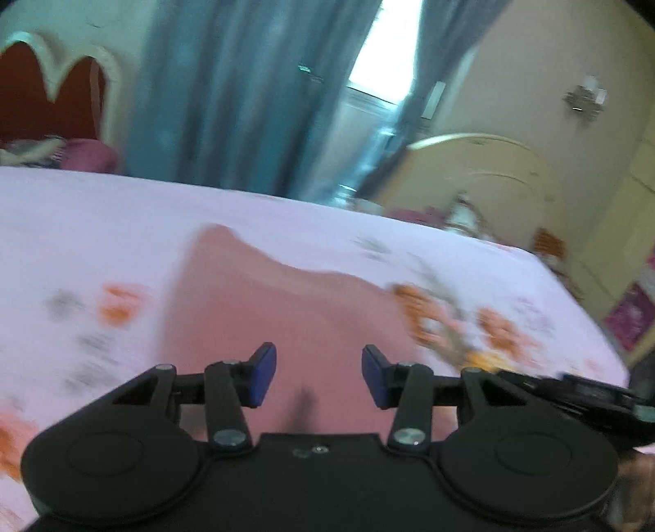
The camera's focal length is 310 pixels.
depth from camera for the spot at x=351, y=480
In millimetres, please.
48
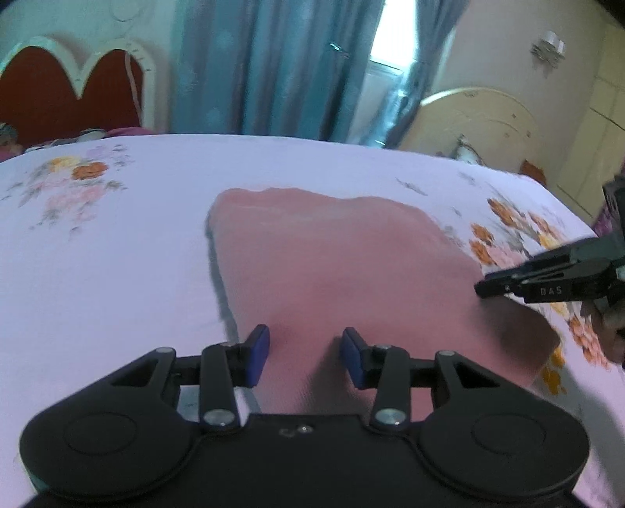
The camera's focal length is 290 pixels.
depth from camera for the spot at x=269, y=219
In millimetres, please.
250
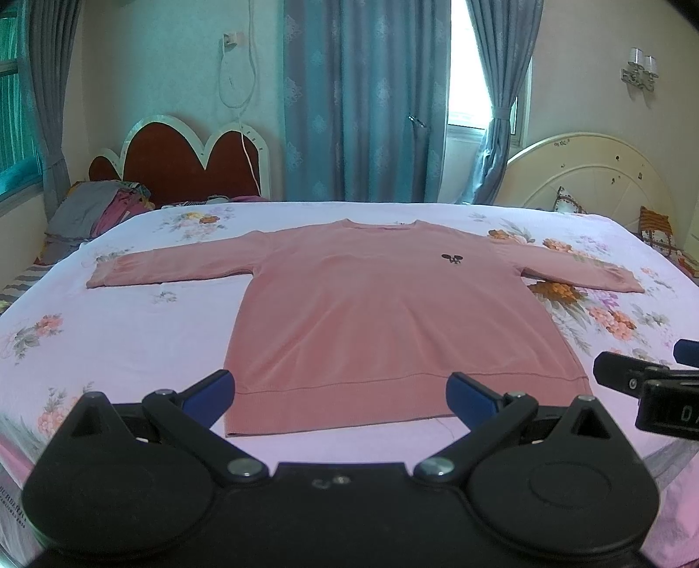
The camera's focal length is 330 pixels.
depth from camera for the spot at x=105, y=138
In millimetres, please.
1629
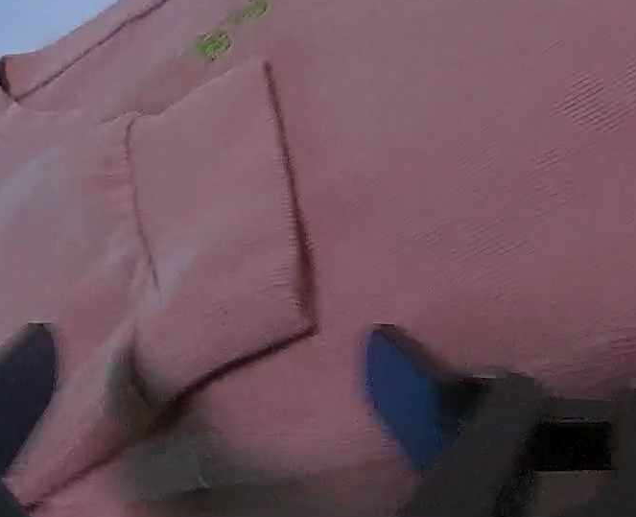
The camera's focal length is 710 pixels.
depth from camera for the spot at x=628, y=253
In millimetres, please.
145
